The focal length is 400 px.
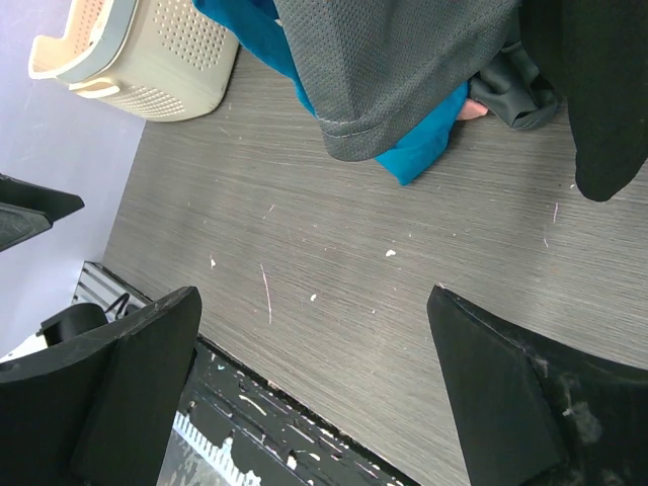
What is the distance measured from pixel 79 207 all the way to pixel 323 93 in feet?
1.189

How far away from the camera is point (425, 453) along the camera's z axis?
0.359 m

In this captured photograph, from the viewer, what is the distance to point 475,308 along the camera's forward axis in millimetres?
117

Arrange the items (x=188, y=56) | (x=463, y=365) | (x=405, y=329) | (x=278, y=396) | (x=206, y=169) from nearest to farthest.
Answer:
(x=463, y=365) → (x=405, y=329) → (x=278, y=396) → (x=188, y=56) → (x=206, y=169)

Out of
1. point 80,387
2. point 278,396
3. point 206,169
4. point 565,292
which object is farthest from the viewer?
point 206,169

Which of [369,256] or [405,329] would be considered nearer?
[405,329]

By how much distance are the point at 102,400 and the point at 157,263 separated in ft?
2.035

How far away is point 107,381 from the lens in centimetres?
8.6

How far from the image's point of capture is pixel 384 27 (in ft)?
0.413

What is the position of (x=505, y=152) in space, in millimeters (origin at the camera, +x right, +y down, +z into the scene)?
(172, -88, 364)

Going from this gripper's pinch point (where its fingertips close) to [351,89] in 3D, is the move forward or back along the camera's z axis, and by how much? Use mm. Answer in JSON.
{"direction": "back", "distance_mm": 19}

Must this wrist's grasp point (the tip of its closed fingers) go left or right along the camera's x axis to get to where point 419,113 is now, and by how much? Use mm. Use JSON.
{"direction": "right", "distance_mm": 41}

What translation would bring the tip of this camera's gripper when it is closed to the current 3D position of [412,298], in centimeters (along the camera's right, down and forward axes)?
(9.5, 3.2, 24.3)

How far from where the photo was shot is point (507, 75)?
0.326m

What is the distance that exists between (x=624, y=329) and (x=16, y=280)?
0.900 meters

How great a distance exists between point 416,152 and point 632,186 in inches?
6.75

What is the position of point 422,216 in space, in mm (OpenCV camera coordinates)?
(105, -32, 401)

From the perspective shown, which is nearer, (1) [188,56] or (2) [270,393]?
(2) [270,393]

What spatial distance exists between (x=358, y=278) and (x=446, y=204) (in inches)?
4.71

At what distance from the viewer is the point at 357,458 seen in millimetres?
396

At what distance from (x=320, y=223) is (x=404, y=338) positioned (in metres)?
0.167

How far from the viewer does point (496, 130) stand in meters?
0.372

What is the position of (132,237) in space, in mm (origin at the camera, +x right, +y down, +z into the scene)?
(-341, -19, 724)

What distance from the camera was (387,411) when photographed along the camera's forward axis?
0.387 m

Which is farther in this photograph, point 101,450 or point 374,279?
point 374,279

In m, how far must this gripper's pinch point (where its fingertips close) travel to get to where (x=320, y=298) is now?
0.310

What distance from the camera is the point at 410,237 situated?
40.4cm
